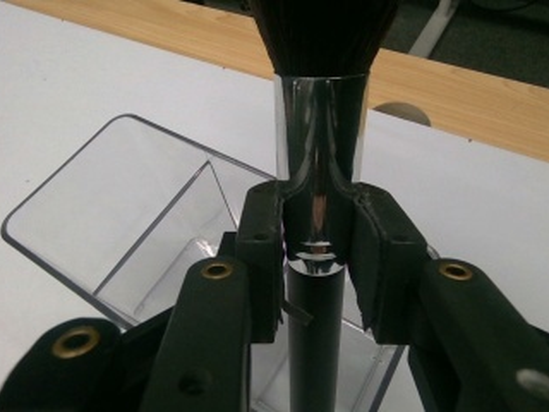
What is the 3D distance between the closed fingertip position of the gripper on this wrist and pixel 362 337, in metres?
0.10

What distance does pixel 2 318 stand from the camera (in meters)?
0.22

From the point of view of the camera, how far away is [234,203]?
0.15 meters

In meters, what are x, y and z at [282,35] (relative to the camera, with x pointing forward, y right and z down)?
(0.070, 0.002, -0.032)

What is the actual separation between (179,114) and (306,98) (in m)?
0.24

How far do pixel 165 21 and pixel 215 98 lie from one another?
0.546ft

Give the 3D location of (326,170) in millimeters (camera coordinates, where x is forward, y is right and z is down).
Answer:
(76, 11, -7)

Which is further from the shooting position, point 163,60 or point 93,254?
point 163,60

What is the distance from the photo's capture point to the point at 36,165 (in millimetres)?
280

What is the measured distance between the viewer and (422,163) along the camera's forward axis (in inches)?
9.59

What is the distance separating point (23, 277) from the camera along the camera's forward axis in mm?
231

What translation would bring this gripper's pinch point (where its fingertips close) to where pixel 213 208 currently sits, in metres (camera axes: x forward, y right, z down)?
(0.039, -0.037, -0.007)

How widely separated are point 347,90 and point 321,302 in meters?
0.05

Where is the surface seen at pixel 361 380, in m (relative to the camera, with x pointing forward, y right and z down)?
(0.177, 0.042, 0.084)

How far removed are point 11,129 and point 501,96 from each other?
1.307ft

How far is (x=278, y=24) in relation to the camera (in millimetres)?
70

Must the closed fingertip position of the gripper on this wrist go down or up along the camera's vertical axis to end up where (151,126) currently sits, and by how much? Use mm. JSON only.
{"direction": "up", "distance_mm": 38}

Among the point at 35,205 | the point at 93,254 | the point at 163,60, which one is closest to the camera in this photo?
the point at 35,205

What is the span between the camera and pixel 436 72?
0.32 m

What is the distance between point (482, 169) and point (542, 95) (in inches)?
4.73

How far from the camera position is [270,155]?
0.26m

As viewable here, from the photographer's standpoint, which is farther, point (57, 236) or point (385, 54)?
point (385, 54)

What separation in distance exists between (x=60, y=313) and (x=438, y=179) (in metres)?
0.24

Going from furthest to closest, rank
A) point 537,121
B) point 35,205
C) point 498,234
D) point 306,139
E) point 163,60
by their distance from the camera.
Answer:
point 163,60
point 537,121
point 498,234
point 35,205
point 306,139

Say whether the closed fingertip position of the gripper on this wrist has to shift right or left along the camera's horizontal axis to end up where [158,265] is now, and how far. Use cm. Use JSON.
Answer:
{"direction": "left", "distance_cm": 8.0}

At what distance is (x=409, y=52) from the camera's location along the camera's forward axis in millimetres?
1334

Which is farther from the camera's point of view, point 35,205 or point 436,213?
point 436,213
